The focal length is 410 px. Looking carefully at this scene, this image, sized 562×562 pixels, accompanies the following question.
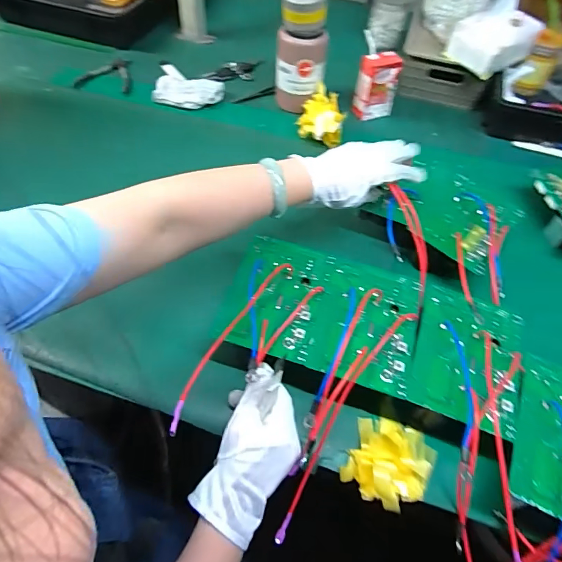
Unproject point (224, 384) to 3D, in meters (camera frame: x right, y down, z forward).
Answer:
(-0.065, 0.119, 0.466)

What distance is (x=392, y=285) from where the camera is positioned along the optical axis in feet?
1.620

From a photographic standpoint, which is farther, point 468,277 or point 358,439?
point 468,277

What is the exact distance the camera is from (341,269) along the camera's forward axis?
0.501 metres

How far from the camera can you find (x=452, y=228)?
0.555 metres

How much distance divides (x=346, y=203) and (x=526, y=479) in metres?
0.340

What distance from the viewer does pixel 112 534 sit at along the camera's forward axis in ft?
1.507

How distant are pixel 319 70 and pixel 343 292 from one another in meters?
0.467

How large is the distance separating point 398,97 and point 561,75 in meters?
0.352

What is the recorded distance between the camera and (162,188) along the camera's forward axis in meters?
0.396

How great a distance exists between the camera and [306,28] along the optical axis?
679 mm

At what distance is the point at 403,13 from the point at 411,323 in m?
0.793

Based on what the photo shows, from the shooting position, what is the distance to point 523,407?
0.409 m

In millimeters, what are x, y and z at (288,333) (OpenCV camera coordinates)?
(8, 57, 443)

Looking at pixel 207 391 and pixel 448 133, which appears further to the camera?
pixel 448 133

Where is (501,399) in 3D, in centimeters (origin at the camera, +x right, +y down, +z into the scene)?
(22.2, 12.0, 41.0)

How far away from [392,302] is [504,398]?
151 millimetres

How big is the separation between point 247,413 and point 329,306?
0.153m

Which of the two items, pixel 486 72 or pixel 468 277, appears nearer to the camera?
pixel 468 277

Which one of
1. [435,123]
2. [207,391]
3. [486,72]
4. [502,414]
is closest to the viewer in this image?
[502,414]

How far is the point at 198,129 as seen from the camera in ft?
2.555

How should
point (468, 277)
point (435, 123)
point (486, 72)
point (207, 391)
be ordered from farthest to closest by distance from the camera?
point (435, 123) > point (486, 72) > point (468, 277) > point (207, 391)

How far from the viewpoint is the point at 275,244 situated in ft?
1.707
